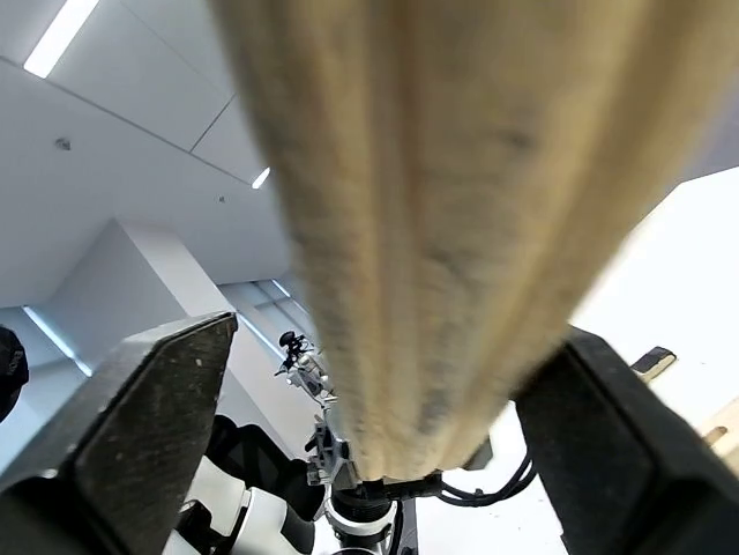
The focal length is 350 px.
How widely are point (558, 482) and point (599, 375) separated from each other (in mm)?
24

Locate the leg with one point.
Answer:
[463, 230]

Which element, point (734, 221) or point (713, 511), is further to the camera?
point (734, 221)

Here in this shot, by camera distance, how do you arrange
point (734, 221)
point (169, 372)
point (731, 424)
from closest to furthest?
point (169, 372)
point (731, 424)
point (734, 221)

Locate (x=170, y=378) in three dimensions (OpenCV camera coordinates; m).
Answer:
(-0.038, 0.016, 0.069)

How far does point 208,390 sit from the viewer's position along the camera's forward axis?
83 mm

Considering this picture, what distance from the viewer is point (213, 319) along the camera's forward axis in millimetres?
89

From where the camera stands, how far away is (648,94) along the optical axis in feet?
0.153

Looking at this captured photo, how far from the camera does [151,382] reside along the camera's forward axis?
64 mm

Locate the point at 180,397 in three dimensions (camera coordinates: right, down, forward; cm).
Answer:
(-3.8, 2.0, 7.2)

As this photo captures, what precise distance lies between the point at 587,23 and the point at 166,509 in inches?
4.33

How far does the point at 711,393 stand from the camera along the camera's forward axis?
0.298m

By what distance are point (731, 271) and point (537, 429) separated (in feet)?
1.586

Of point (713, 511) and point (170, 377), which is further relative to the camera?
point (170, 377)

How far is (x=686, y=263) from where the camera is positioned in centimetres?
45.6

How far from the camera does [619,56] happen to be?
0.050 m

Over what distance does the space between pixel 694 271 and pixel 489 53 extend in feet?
1.787

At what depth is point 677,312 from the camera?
40.5cm
